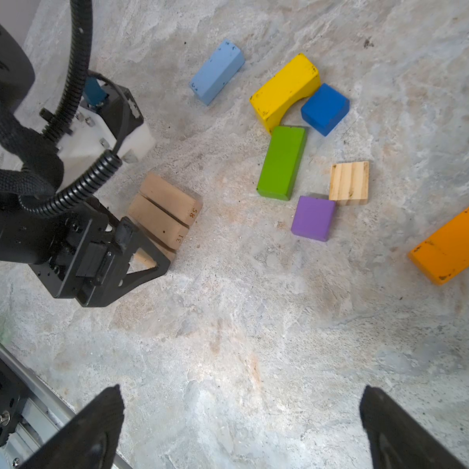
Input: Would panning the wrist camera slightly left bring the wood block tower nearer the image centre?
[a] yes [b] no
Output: [a] yes
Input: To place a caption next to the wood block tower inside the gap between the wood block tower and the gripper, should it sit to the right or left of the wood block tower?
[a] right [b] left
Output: [a] right
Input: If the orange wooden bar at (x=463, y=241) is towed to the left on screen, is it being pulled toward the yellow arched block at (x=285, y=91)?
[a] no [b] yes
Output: [b] yes
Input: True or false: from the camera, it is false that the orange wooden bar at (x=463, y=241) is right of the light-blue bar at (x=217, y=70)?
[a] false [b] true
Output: [a] false
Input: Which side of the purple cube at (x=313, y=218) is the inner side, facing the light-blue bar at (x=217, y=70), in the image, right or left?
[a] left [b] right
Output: [a] left
